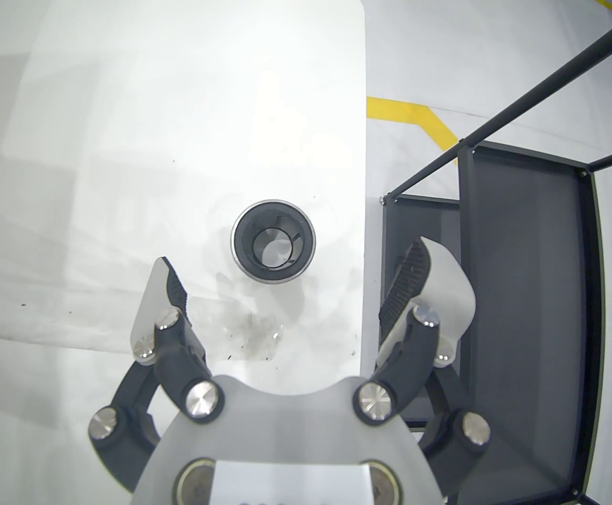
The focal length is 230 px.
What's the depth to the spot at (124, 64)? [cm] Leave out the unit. 20.6
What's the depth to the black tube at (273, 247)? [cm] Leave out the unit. 20.5
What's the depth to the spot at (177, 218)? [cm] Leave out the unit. 20.1
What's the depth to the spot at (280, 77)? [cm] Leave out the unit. 22.0
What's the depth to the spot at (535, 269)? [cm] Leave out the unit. 45.6
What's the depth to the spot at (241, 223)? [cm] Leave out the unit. 14.0
